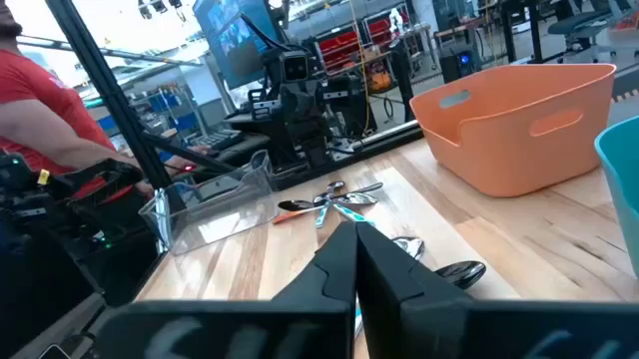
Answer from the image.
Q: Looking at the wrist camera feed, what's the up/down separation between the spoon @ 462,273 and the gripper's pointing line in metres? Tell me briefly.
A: Just 0.122 metres down.
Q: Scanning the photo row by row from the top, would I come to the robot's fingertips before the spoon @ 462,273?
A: Yes.
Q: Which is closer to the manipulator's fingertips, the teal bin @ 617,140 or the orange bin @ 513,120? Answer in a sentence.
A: Pretty sure it's the teal bin.
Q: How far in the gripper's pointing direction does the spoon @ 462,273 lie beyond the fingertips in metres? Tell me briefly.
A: Approximately 0.144 metres.
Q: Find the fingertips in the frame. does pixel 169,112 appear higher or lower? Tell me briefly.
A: In the frame, pixel 169,112 appears higher than the fingertips.
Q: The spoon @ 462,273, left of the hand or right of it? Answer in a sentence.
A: For the spoon @ 462,273, it's right.
